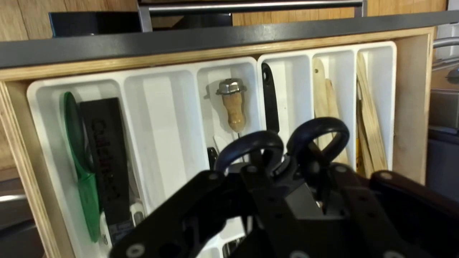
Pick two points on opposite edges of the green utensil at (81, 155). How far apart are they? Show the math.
Physical span ≈ 20.8 cm
Edges: (68, 91), (98, 238)
Span in the image = √((98 − 68)² + (238 − 91)²) = 150 px
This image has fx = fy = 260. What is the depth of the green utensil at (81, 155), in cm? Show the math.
Distance from the camera = focal length × physical span / span in the image = 260 × 20.8 / 150 = 36.1 cm
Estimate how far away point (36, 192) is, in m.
0.288
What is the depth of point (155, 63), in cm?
32.1
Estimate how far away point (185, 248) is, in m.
0.086
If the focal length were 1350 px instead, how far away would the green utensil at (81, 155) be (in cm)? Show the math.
Distance from the camera = focal length × physical span / span in the image = 1350 × 20.8 / 150 = 187.2 cm
